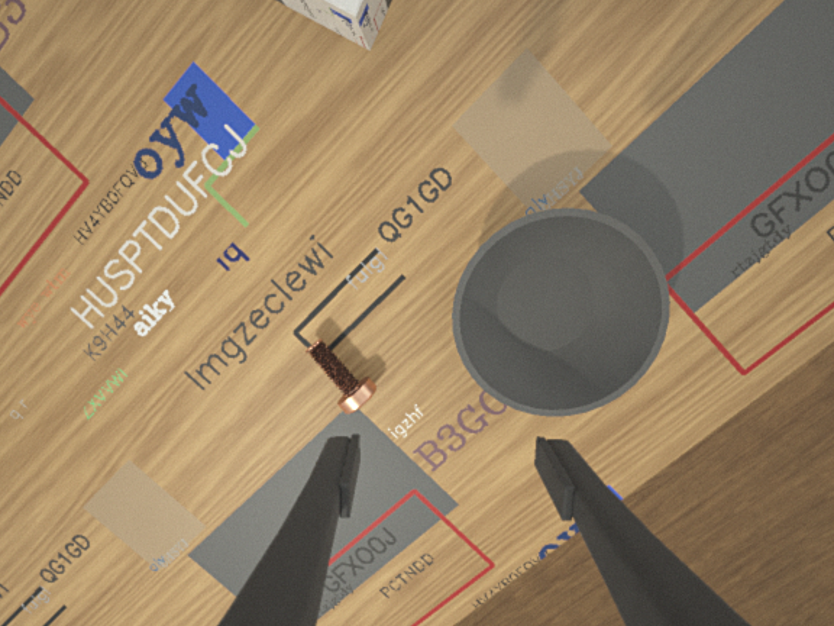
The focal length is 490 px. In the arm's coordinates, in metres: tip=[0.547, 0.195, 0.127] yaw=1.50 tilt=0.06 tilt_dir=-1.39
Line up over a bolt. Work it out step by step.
Bolt: pixel (342, 378)
Going straight down, the gripper lands at: (441, 327)
Offset right in the image ≈ -0.044 m
Offset up in the image ≈ -0.021 m
Image right, in the arm's axes = (cos(yaw), sin(yaw)) = (cos(1.50), sin(1.50)) = (0.071, 0.997)
Image up, in the arm's axes = (-sin(yaw), cos(yaw)) = (-0.997, 0.071)
Move = offset right × image right + offset up × image up = -0.044 × (0.071, 0.997) + (-0.021) × (-0.997, 0.071) = (0.018, -0.045) m
Target = tip + move = (0.547, 0.195) + (0.018, -0.045) = (0.565, 0.150) m
Distance to move = √(0.018² + (-0.045)²) = 0.048 m
Already lined up (within 0.02 m)? 0.048 ≥ 0.02, so no
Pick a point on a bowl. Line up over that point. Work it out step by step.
Bowl: pixel (561, 312)
Going straight down, the gripper lands at: (441, 327)
Offset right in the image ≈ 0.052 m
Offset up in the image ≈ 0.010 m
Image right, in the arm's axes = (cos(yaw), sin(yaw)) = (cos(1.50), sin(1.50)) = (0.071, 0.997)
Image up, in the arm's axes = (-sin(yaw), cos(yaw)) = (-0.997, 0.071)
Move = offset right × image right + offset up × image up = 0.052 × (0.071, 0.997) + 0.010 × (-0.997, 0.071) = (-0.006, 0.053) m
Target = tip + move = (0.547, 0.195) + (-0.006, 0.053) = (0.541, 0.248) m
Distance to move = √((-0.006)² + 0.053²) = 0.053 m
Already lined up (within 0.02 m)? 0.053 ≥ 0.02, so no
